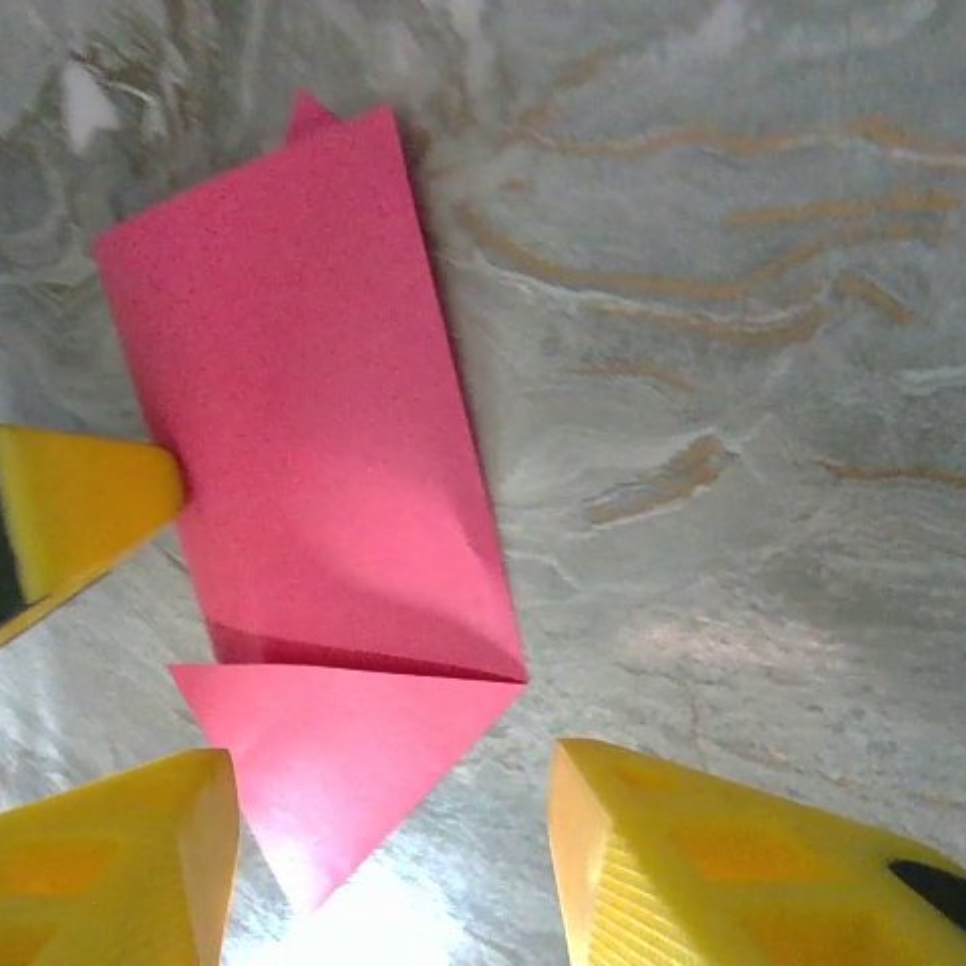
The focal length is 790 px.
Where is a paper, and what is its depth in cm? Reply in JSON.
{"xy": [320, 463], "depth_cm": 15.1}
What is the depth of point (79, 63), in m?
0.170
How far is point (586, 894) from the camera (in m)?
0.078
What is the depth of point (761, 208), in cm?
9.0
